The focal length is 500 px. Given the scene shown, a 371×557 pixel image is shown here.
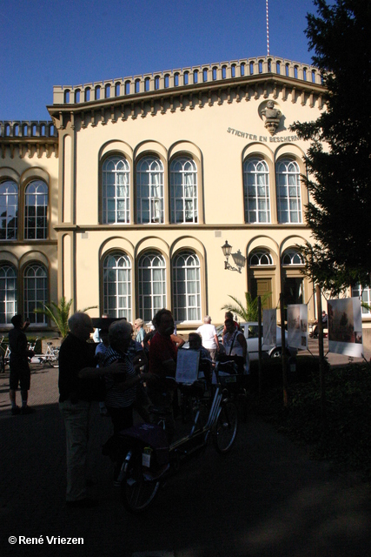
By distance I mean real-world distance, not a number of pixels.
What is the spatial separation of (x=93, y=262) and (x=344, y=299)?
1663cm

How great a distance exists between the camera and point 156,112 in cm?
2353

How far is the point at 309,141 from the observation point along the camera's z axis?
950 inches

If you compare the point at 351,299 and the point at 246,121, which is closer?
the point at 351,299

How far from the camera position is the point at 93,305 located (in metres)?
22.3

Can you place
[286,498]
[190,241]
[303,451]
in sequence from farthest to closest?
[190,241] > [303,451] > [286,498]

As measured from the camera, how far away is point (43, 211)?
25016 millimetres

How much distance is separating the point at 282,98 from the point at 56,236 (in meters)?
12.8

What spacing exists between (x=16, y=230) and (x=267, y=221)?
12.3m

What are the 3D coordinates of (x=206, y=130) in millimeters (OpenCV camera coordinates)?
(988, -6979, 23688)

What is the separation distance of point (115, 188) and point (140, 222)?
6.38 ft

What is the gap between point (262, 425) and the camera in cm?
848

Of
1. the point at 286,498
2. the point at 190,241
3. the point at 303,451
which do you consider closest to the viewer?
the point at 286,498

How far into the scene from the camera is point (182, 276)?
23.3m

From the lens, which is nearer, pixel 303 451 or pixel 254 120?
pixel 303 451

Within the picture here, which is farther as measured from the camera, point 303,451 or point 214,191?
point 214,191

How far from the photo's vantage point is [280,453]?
6676mm

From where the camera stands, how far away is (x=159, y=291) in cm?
2317

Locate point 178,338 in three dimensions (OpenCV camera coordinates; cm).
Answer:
(-15, 129, 1070)

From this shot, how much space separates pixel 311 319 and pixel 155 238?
8247 millimetres

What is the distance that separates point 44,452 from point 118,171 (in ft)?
59.3

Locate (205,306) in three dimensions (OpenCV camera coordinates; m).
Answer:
(0.91, 1.29, 22.86)

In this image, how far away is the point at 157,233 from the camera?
75.8ft
